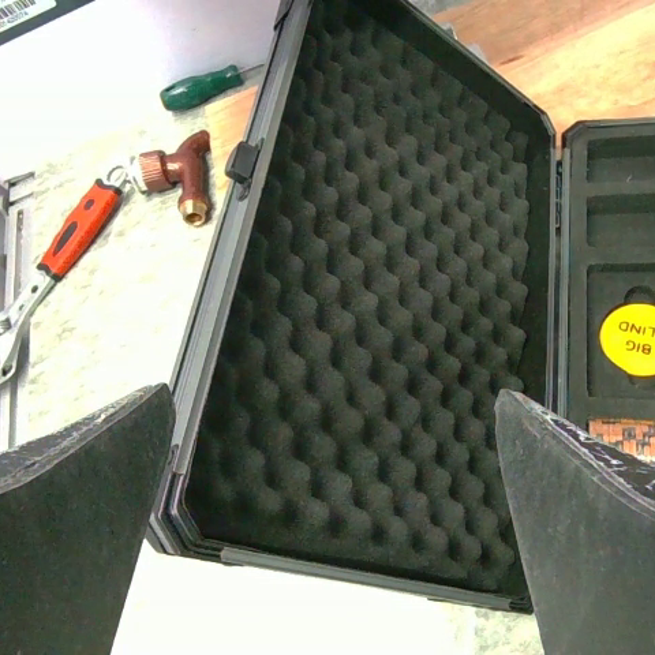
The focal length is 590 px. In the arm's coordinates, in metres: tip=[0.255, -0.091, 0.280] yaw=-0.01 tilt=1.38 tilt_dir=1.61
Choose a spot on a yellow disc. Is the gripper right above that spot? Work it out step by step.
Yellow disc: pixel (643, 340)
Where the gripper would land: (419, 515)
Gap right in the picture ≈ 0.135 m
Gap up in the picture ≈ 0.112 m
Picture right, in the arm's axes = (cos(yaw), sin(yaw)) = (cos(-0.01), sin(-0.01)) = (1.000, -0.010)
Picture up, in the arm's axes = (-sin(yaw), cos(yaw)) = (0.010, 1.000)
Move = gap right × picture right + gap up × picture up = 0.135 × (1.000, -0.010) + 0.112 × (0.010, 1.000) = (0.136, 0.111) m
Target = tip + move = (0.255, -0.091) + (0.136, 0.111) = (0.391, 0.020) m
Distance to move = √(0.136² + 0.111²) = 0.176 m
Lined up (within 0.02 m)? 0.176 ≥ 0.02, so no
